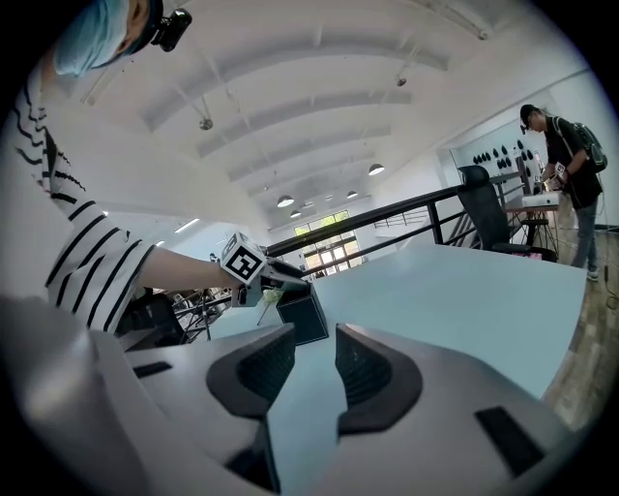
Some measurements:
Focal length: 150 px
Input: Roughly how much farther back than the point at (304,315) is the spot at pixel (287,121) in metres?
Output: about 2.6 m
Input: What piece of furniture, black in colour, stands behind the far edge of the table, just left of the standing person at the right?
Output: An office chair
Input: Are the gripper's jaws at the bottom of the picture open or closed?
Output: Open
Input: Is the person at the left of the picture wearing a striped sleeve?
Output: Yes, it's striped
